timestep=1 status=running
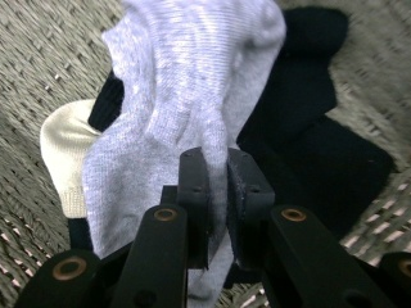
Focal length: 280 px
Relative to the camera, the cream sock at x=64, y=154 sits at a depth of 0.14 meters.
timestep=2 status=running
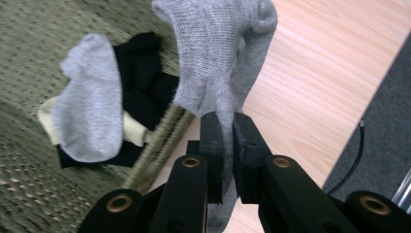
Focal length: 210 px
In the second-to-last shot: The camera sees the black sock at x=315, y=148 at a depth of 0.16 meters.
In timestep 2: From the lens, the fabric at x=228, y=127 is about 0.10 meters away.
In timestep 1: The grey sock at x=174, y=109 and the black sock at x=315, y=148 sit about 0.09 meters from each other.
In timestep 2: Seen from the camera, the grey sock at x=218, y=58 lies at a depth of 0.10 meters.
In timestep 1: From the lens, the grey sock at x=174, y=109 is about 0.10 meters away.
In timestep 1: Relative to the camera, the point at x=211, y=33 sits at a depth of 0.09 meters.
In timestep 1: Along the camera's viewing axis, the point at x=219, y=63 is 0.10 meters out.
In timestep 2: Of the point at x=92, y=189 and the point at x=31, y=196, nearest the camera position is the point at x=31, y=196.
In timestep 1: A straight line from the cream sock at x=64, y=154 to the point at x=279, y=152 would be 0.12 meters long.
